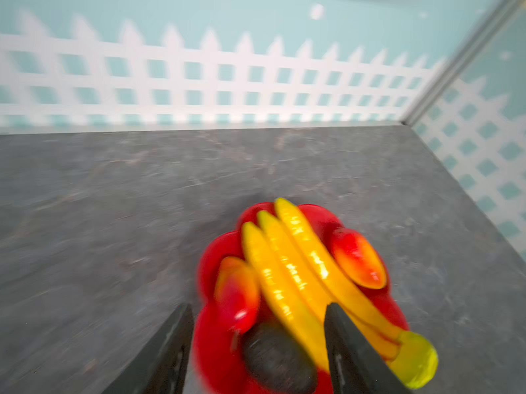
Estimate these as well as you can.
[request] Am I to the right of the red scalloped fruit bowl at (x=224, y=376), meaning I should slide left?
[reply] yes
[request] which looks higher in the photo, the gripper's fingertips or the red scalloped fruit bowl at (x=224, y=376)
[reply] the gripper's fingertips
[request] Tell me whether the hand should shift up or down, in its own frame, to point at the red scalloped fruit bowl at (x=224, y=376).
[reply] down
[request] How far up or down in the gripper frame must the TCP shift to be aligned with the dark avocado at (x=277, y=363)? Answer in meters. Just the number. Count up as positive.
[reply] -0.146
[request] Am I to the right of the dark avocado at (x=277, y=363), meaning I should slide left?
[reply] no
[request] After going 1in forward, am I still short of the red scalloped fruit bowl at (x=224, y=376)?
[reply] yes
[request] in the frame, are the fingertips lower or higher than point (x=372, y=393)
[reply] higher
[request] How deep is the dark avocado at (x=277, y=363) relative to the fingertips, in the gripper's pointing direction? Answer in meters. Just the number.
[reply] 0.060
